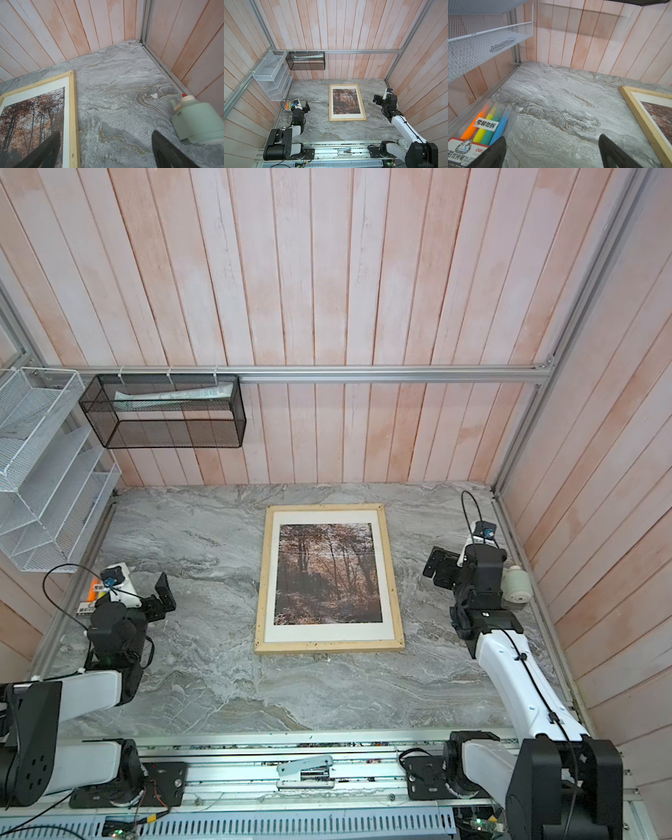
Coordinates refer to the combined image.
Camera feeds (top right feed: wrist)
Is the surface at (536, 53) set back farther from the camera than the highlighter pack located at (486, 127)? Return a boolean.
true
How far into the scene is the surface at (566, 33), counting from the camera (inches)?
Approximately 17.0 in.
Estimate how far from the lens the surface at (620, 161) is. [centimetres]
Roughly 6.6 cm.
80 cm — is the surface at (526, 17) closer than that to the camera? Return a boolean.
true
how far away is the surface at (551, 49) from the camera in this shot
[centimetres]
I'd estimate 47.4 cm.
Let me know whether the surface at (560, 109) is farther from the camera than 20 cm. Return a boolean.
true
